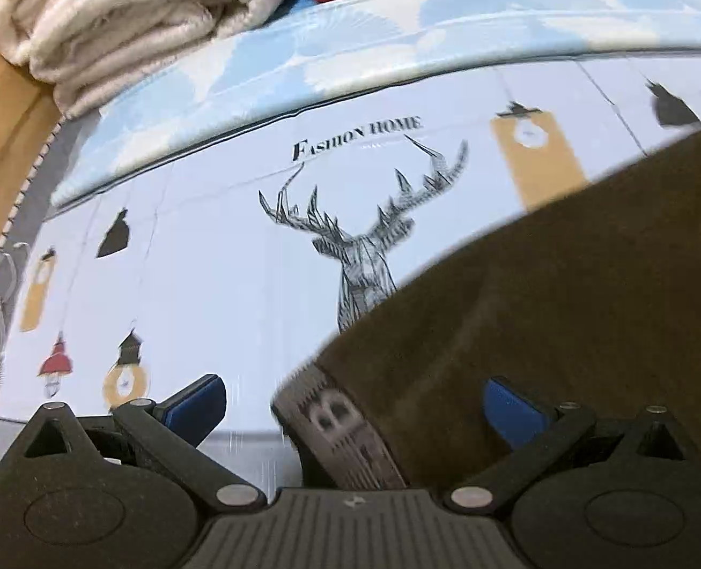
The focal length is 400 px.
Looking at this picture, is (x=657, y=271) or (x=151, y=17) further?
(x=151, y=17)

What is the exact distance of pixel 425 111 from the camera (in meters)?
0.349

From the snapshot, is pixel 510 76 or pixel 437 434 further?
pixel 510 76

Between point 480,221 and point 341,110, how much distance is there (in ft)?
0.651

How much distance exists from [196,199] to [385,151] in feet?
0.660

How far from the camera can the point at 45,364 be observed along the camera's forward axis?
0.365m

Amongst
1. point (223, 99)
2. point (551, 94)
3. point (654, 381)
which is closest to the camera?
point (654, 381)

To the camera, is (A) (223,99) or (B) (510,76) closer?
(B) (510,76)

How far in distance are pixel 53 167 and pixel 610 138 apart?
86.4cm

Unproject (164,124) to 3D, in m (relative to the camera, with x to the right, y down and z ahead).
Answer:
(-0.263, -0.225, 0.488)

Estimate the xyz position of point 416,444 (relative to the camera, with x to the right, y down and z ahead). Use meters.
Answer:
(0.036, 0.089, 0.207)

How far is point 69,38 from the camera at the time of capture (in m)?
0.495

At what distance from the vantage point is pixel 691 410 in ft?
0.552

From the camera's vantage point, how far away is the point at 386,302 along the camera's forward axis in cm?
24.7

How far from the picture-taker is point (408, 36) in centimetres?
41.6

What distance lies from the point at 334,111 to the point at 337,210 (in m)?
0.132

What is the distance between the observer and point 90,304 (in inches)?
14.88

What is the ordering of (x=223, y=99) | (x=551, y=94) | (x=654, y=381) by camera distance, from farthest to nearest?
(x=223, y=99)
(x=551, y=94)
(x=654, y=381)

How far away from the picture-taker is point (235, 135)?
424 mm

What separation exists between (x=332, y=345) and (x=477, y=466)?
112 mm

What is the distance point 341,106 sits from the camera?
0.388m

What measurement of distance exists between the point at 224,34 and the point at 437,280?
553 millimetres

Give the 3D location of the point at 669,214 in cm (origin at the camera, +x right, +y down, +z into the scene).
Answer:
(23.8, -5.2, 22.6)
